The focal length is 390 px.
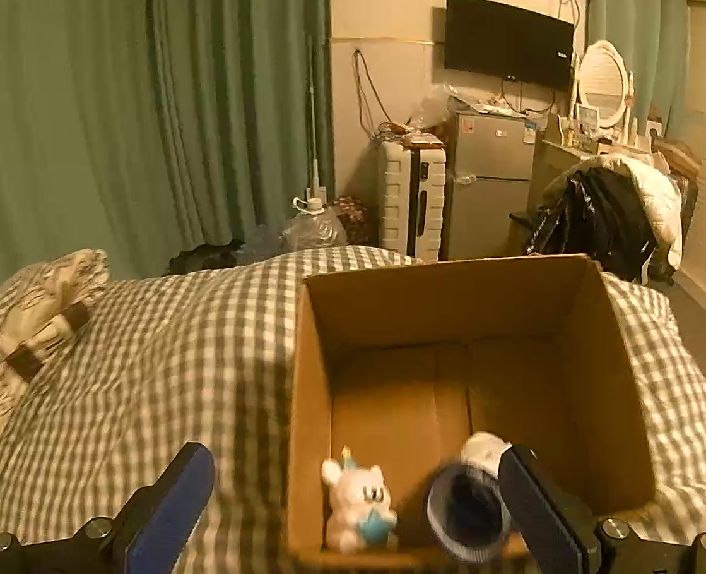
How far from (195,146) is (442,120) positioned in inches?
50.00

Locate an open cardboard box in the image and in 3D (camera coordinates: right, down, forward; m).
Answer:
[616,365], at (0.173, 0.045, 0.209)

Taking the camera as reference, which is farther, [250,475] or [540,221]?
[540,221]

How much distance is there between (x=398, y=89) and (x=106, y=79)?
1340 millimetres

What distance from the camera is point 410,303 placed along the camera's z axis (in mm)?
278

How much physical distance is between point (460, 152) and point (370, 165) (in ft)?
1.78

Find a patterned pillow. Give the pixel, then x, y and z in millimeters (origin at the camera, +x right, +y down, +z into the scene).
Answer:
(49, 307), at (-365, 9, 363)

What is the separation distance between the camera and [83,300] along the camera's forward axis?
389 millimetres

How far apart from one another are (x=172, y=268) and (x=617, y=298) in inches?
77.49

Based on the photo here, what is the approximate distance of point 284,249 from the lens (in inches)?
59.76

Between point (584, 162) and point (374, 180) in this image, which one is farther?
point (374, 180)

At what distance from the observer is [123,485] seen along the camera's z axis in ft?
0.85

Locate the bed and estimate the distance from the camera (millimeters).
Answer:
(219, 365), 302 millimeters

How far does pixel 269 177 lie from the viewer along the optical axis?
2000 mm

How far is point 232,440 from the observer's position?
0.854ft

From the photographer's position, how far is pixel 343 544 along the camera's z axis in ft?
0.69

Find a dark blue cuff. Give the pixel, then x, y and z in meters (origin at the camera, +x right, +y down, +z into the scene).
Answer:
(467, 509), at (0.055, 0.103, 0.156)

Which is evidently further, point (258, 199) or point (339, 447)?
point (258, 199)

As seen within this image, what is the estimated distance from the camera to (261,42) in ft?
5.35

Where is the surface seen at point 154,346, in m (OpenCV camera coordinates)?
(-0.200, 0.054, 0.351)

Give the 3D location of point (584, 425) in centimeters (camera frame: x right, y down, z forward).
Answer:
(17.5, 9.9, 24.1)
